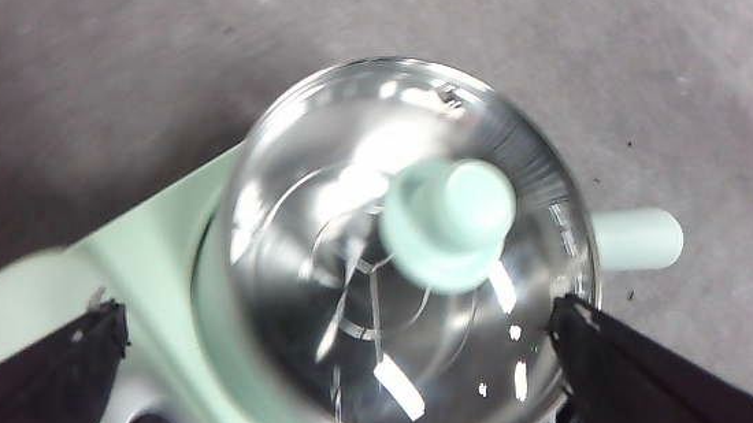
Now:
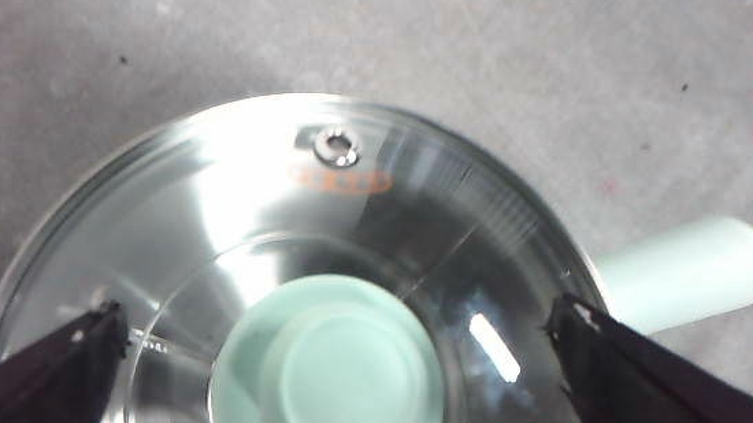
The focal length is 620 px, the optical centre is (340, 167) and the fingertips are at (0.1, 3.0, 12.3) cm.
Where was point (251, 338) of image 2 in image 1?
[407, 184]
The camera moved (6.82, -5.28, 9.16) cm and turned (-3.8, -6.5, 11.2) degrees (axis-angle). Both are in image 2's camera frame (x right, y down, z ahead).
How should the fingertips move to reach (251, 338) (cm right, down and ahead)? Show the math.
Same point in image 1: (407, 184)
Lens distortion: small
Without the rotation = (407, 184) rotated by (3.8, 6.5, -11.2) degrees = (477, 122)
Parallax in x = 477 - 251 = 226 px
Pixels from centre = 477 - 340 = 137 px
Depth = (focal length * move right - pixels from centre * move ahead) / parallax = (620 * 6.82 - 137 * 9.16) / 226 = (4228.4 - 1254.92) / 226 = 2973.48 / 226 = 13.2 cm
Right of the camera = (x - centre x) * depth / focal length = (251 - 340) * 13.2 / 620 = -1.9 cm
Down from the camera = (y - centre y) * depth / focal length = (338 - 167) * 13.2 / 620 = 3.6 cm
From the fingertips = (right, down, depth) - fingertips = (-1.9, 3.6, 13.2) - (0.1, 3.0, 12.3) = (-2.0, 0.6, 0.9) cm
Is that point where the fingertips would close? maybe
